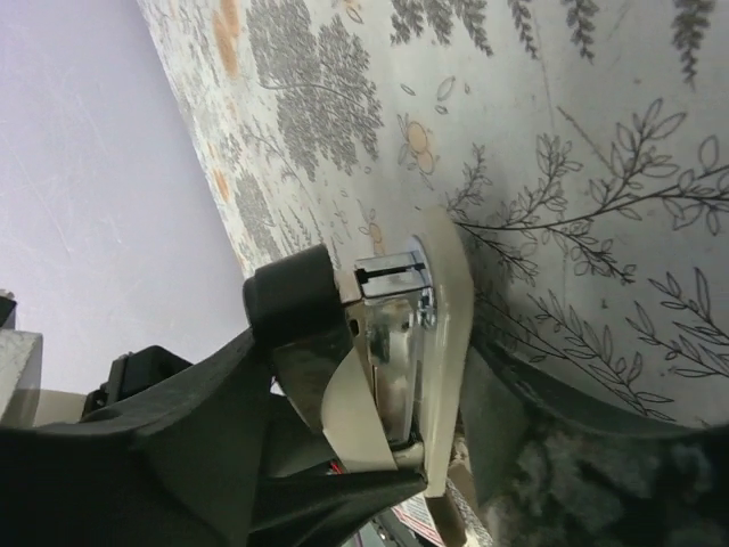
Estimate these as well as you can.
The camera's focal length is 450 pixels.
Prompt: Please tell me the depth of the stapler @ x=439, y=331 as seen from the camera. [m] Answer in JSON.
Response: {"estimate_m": 0.120}

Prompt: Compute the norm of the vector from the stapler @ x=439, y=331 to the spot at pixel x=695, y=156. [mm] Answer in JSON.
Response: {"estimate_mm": 69}

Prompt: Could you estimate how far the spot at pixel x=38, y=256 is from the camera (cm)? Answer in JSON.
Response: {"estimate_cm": 62.2}

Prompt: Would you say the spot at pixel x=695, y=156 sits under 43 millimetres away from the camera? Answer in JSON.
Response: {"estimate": false}

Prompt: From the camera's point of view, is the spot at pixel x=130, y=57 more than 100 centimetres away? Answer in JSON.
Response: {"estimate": false}

